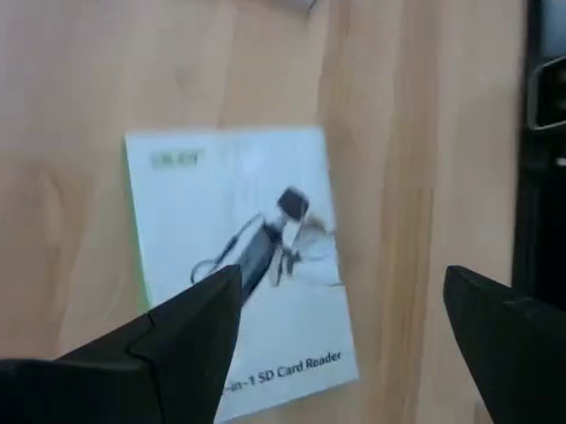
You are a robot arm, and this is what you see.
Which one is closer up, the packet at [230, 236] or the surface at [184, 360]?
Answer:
surface at [184, 360]
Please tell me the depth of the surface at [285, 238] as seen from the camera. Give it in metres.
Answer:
0.168
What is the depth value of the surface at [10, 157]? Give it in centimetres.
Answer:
15.1
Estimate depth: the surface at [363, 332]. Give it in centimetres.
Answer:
19.3
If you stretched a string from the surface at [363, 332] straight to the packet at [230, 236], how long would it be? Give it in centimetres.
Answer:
8.8
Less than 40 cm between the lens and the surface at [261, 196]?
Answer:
yep
